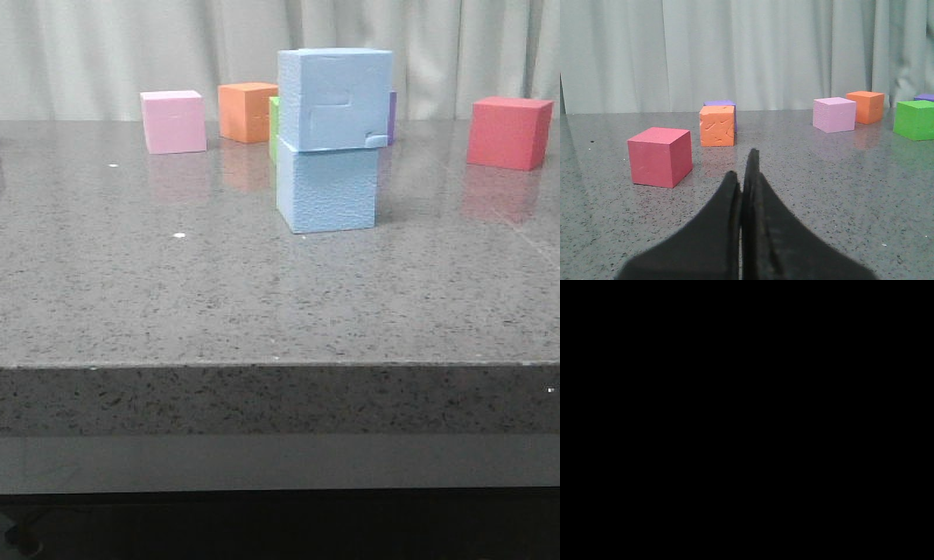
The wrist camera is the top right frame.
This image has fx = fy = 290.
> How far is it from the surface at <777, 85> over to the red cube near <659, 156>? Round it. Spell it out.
Forty-eight centimetres
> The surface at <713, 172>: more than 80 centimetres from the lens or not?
No
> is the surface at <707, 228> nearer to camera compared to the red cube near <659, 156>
Yes
